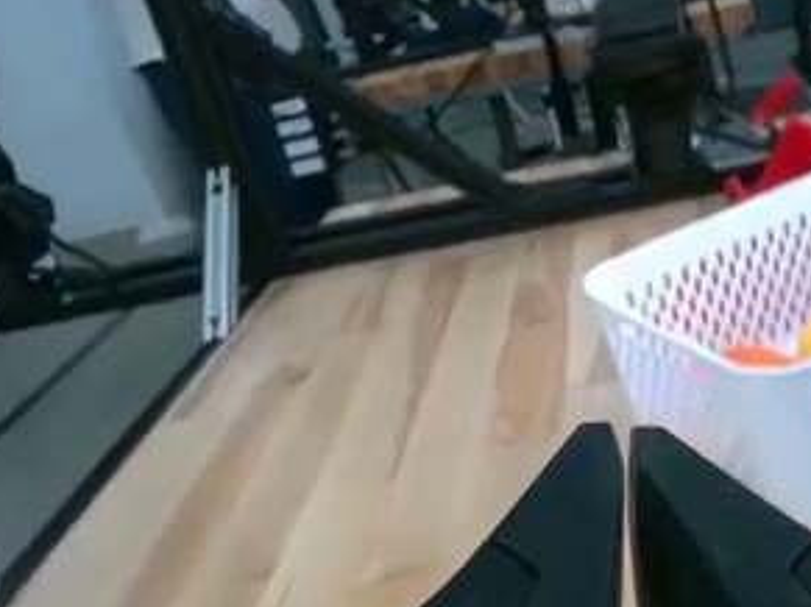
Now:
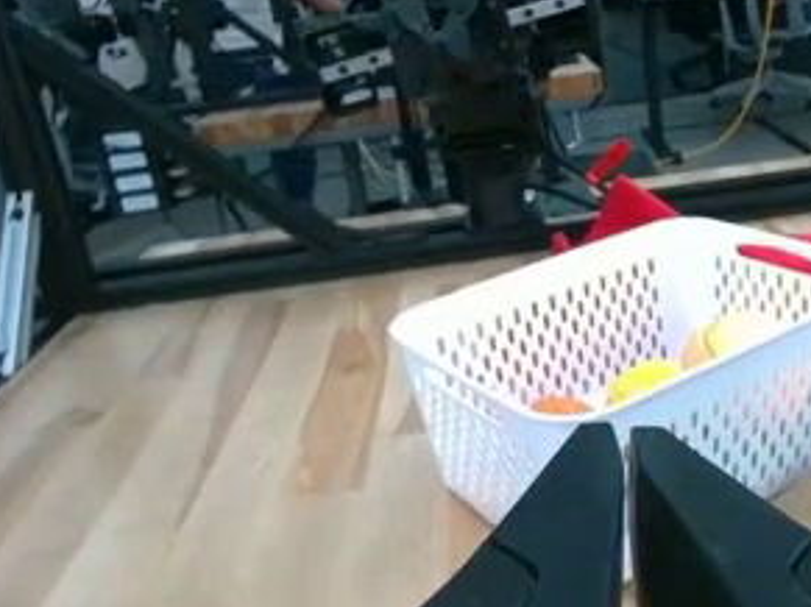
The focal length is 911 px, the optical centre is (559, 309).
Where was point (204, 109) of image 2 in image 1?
[362, 71]
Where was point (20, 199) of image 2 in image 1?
[219, 174]
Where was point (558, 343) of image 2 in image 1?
[744, 292]
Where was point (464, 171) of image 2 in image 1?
[625, 117]
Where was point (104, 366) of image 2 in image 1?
[305, 326]
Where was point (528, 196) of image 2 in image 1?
[695, 140]
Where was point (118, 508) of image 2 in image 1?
[337, 459]
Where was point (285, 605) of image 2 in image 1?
hidden
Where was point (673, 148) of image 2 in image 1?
out of view
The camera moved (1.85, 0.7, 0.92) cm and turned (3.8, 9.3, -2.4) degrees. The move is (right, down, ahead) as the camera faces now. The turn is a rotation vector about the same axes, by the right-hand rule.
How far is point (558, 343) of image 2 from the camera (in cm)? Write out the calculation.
Same point in image 1: (744, 292)
Lens distortion: small
Corrected for the turn = (744, 292) rotated by (-3.8, -9.3, 2.4) degrees = (593, 357)
Disparity in x = 593 - 558 = 35 px
Pixels from centre = 593 - 559 = 34 px
Depth = (focal length * move right - pixels from centre * move ahead) / disparity = (911 * 1.85 - 34 * 0.92) / 35 = (1685.35 - 31.28) / 35 = 1654.07 / 35 = 47.3 cm
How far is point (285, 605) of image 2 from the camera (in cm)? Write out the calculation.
Same point in image 1: hidden, so can't triangulate
Depth ≈ 37.1 cm
